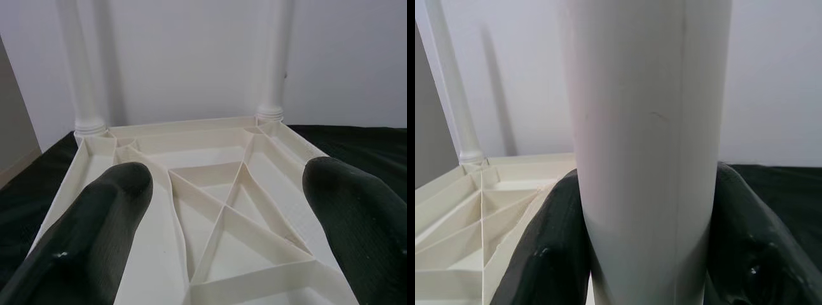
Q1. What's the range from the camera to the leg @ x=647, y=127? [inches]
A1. 2.1 inches

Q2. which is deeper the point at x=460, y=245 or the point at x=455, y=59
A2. the point at x=455, y=59

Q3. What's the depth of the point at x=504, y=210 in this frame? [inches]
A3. 13.3 inches

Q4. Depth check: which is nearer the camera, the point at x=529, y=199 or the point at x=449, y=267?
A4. the point at x=449, y=267

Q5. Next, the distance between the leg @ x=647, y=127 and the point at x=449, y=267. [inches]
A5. 12.7 inches

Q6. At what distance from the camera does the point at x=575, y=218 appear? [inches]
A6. 2.4 inches

